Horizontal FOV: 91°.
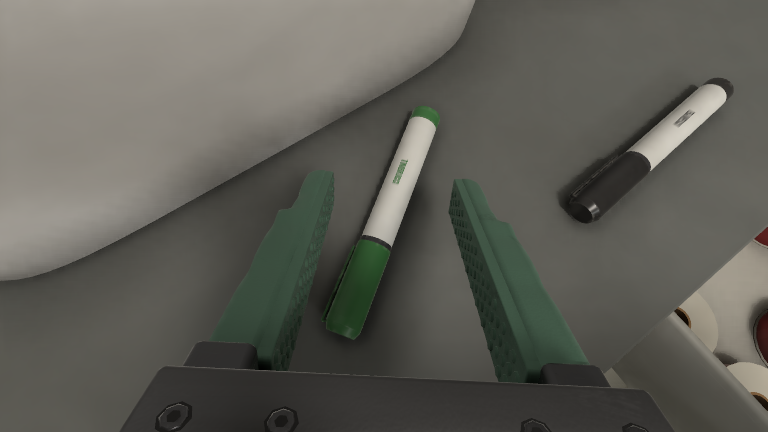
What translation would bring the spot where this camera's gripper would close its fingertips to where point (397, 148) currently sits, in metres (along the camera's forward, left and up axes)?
(0.061, -0.004, 0.030)

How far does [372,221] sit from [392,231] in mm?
12

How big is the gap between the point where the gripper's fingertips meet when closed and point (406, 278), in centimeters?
5.6

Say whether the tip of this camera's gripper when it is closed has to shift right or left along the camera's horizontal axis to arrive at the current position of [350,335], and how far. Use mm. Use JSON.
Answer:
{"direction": "left", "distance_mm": 20}

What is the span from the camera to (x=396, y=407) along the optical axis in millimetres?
57

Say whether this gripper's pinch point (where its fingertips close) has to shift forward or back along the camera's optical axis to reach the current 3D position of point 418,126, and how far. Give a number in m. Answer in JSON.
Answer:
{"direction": "forward", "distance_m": 0.047}

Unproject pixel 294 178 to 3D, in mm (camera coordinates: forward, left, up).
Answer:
(220, 52, 22)

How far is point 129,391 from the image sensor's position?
17.9cm

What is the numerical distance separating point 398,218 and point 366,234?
0.019 meters

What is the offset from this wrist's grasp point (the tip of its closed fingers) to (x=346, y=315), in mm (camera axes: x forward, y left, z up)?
(8, 21, -57)

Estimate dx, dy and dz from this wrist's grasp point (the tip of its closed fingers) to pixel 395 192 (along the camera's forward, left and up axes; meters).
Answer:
(0.032, -0.002, 0.002)

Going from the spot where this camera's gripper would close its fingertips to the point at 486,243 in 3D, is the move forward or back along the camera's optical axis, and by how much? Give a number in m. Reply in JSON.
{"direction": "back", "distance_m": 0.049}

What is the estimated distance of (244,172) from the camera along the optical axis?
0.724 feet

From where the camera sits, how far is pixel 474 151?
0.753ft

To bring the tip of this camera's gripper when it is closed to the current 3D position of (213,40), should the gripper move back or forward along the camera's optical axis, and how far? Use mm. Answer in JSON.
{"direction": "back", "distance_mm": 26}

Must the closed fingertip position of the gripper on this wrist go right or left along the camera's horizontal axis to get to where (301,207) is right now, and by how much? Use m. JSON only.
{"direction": "left", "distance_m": 0.032}

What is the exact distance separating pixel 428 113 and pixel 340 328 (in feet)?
0.422

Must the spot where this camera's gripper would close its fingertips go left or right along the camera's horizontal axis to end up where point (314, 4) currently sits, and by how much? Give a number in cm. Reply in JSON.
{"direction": "left", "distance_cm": 3.3}

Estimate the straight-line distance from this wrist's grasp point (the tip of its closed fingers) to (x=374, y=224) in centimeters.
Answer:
3.1

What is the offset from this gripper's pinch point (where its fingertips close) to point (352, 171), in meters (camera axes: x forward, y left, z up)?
(0.055, 0.022, 0.016)
